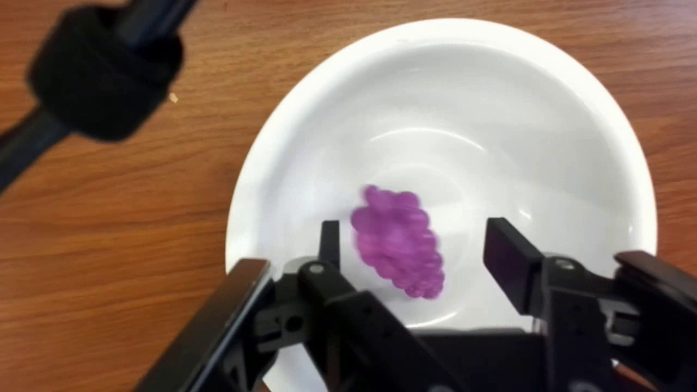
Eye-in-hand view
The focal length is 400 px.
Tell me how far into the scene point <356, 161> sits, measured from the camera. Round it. 23 cm
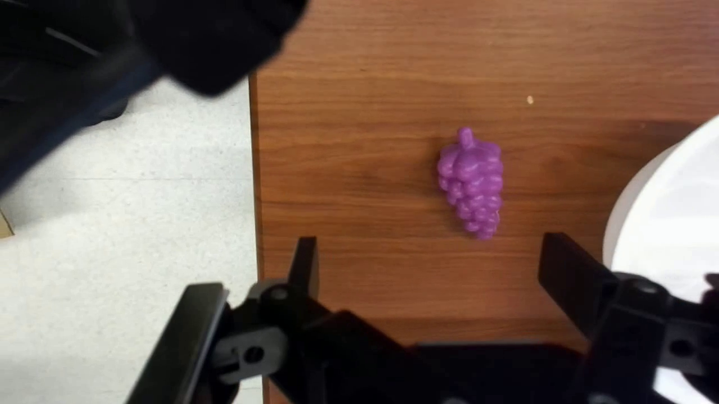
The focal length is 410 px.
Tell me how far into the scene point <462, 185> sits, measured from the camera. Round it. 26 cm
